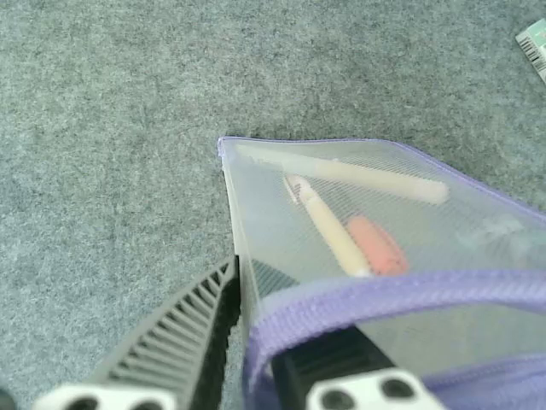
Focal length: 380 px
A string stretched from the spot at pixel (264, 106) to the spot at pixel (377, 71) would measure 90 millimetres.
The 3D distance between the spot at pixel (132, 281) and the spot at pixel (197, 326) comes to 194 millimetres.
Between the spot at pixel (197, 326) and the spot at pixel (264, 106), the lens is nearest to the spot at pixel (197, 326).
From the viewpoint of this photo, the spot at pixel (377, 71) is 293 millimetres away.
